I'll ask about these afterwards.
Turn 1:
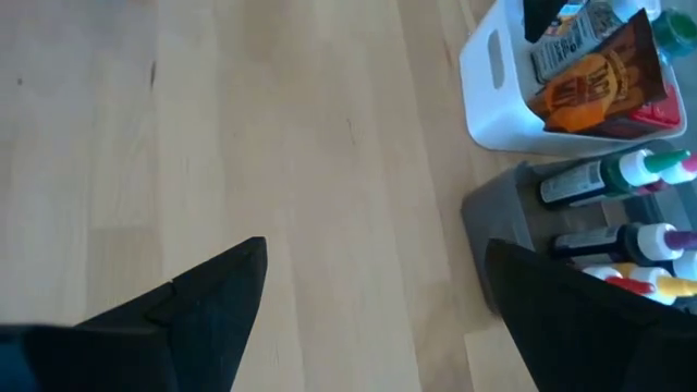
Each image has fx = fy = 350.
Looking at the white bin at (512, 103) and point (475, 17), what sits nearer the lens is the white bin at (512, 103).
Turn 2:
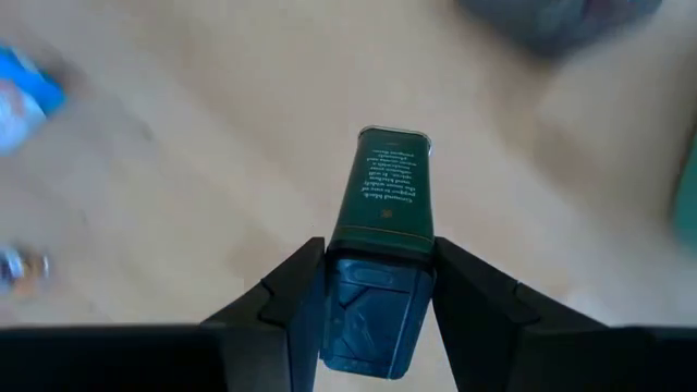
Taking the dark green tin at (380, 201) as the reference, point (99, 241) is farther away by 18.7 centimetres.
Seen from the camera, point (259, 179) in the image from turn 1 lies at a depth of 29.2 centimetres.
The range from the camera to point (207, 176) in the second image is 30.2 centimetres.
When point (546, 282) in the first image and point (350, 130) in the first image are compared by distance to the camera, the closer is point (546, 282) in the first image.
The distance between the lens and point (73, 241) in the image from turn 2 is 29.7 centimetres.
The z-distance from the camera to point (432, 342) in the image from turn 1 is 29.9 centimetres.
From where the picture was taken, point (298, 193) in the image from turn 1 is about 29.8 centimetres away.
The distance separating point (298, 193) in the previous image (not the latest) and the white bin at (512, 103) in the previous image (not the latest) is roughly 19.4 centimetres.
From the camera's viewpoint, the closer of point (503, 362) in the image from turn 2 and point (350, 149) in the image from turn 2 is point (503, 362) in the image from turn 2.
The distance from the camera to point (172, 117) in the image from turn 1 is 28.4 centimetres.
